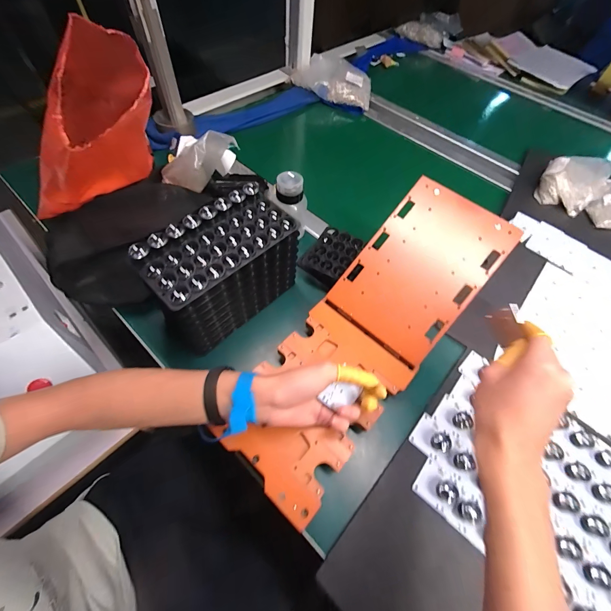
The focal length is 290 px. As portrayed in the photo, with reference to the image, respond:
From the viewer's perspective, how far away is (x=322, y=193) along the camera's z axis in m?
0.954

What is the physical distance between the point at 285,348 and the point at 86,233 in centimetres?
38.0

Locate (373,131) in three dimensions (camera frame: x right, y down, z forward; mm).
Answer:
(194, -495, 829)

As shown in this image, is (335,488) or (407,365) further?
(407,365)

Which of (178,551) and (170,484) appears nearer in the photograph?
(178,551)

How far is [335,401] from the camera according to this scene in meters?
0.343

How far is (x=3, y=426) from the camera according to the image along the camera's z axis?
29.4cm

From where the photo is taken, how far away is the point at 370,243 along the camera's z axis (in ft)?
1.429

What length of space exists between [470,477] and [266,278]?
36.5cm

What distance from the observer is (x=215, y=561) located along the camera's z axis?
45.8 cm

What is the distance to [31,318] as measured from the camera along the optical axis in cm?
46.2

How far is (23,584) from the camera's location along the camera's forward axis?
10.37 inches

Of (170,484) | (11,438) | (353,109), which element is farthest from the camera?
(353,109)

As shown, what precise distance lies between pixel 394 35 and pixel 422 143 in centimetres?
60.7

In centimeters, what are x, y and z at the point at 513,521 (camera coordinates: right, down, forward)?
(16.3, 16.9, 22.8)

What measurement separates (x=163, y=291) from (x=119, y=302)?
177 millimetres

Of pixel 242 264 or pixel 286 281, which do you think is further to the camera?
pixel 286 281

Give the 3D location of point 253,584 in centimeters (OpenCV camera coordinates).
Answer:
(-7.8, 42.4, 44.4)

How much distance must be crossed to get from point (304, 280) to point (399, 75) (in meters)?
0.980

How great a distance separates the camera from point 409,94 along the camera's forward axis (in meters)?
1.047

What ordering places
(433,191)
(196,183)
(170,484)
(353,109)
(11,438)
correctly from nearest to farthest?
(11,438), (433,191), (170,484), (196,183), (353,109)

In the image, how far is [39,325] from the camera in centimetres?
46.2

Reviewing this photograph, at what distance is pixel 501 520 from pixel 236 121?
86.3 centimetres
